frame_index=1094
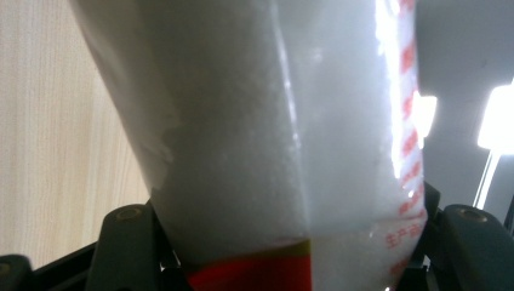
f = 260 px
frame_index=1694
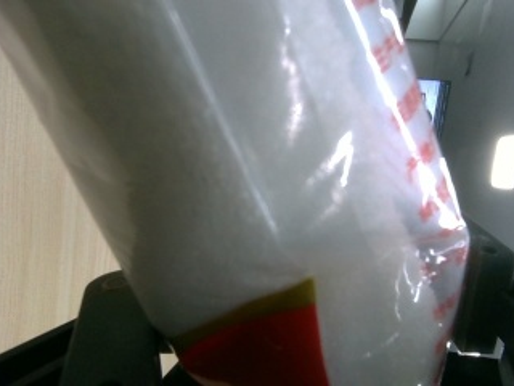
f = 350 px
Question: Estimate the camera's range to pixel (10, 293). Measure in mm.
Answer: 209 millimeters

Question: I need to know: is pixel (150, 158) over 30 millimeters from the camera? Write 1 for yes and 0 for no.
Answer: 1

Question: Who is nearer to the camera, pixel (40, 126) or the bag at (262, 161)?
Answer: the bag at (262, 161)

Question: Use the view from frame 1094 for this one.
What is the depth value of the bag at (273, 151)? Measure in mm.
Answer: 58 millimeters

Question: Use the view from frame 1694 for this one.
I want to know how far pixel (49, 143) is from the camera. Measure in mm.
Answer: 215 millimeters

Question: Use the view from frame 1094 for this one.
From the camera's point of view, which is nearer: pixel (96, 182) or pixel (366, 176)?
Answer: pixel (366, 176)

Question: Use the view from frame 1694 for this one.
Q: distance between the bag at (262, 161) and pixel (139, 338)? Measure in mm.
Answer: 37 millimeters

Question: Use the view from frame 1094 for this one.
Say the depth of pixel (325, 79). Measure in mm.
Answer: 56 millimeters

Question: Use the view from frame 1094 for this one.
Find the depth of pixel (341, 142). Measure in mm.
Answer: 62 millimeters

